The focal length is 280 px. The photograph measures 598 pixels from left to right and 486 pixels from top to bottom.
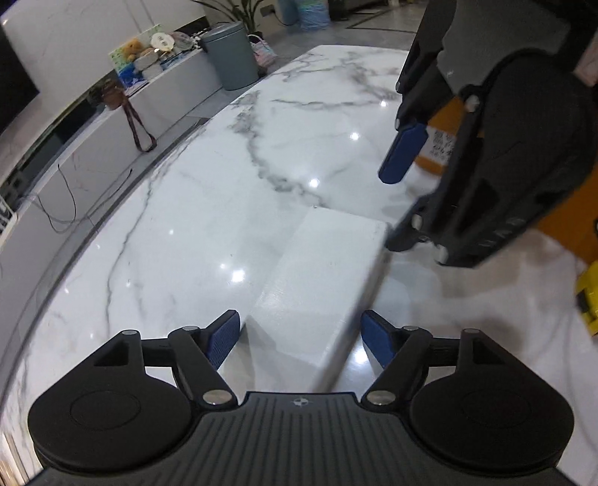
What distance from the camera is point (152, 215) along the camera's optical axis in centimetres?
28.6

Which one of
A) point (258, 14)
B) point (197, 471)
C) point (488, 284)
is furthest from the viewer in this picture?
point (258, 14)

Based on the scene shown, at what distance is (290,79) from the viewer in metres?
0.39

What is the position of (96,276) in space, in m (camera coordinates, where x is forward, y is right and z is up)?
(0.261, -0.235, -0.031)

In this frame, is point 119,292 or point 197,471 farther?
point 119,292

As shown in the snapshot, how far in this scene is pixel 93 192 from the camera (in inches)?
46.08

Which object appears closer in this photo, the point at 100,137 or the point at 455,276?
the point at 455,276

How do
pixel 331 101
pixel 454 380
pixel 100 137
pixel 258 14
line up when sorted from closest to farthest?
pixel 454 380 < pixel 331 101 < pixel 100 137 < pixel 258 14

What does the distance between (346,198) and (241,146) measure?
0.16 meters

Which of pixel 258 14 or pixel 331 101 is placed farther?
pixel 258 14

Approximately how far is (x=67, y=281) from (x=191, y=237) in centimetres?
21.8

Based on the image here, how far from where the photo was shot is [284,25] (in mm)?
1853

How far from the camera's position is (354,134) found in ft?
0.89

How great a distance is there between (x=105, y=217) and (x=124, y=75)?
87.9 centimetres

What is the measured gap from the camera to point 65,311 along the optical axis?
0.813 feet

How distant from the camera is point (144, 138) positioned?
4.212 ft

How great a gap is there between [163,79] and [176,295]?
1529 millimetres

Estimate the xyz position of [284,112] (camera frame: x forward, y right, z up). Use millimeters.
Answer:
(331, -19, 179)

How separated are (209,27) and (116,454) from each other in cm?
212.3

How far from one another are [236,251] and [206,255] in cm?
2.9

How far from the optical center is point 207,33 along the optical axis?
1165 mm

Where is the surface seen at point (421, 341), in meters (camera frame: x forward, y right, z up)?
(0.086, 0.042, -0.031)

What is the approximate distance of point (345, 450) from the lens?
4.4cm
